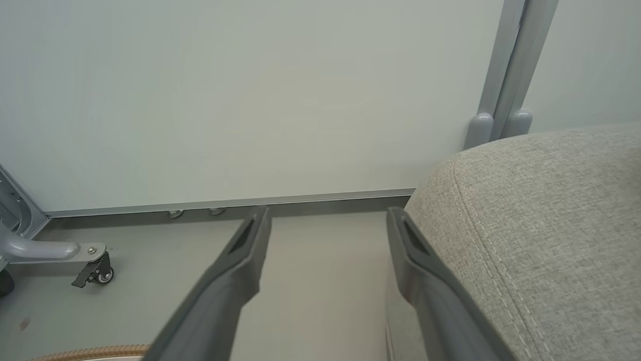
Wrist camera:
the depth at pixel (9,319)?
52.4 cm
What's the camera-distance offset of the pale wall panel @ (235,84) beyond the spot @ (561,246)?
31.3 cm
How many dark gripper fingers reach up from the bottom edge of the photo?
There are two gripper fingers.
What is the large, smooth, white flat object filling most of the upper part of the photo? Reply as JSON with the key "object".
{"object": "white panel"}
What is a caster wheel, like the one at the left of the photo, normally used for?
It lets the thing it is attached to be rolled across the floor.
